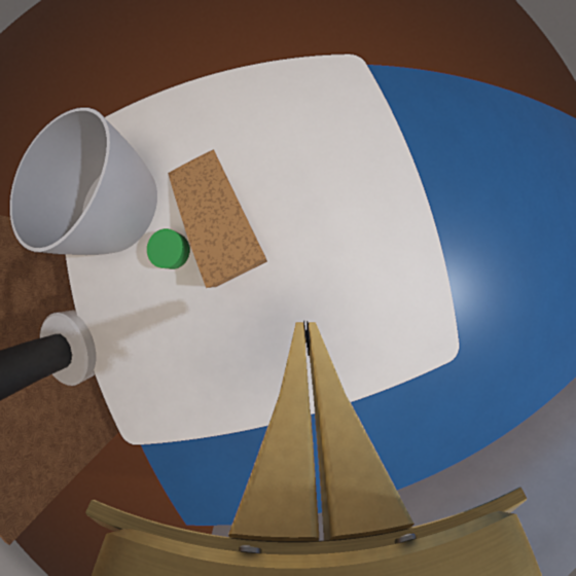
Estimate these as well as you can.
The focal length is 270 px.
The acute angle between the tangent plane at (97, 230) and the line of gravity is 1°.
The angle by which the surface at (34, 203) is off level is 89°.
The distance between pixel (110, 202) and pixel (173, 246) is 8cm.
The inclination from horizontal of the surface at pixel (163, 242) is 0°.
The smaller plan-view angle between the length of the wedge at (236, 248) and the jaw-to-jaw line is 63°.
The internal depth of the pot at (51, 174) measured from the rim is 11cm.
